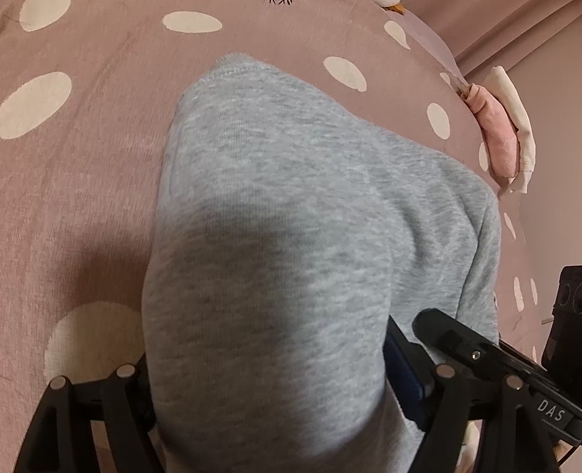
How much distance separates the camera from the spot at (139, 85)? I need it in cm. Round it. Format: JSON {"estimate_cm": 14}
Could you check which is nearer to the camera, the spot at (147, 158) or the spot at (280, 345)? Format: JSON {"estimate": "spot at (280, 345)"}
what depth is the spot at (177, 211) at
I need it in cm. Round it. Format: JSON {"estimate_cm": 8}
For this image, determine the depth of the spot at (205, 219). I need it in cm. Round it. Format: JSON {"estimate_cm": 8}
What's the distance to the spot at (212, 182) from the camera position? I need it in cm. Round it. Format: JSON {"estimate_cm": 8}
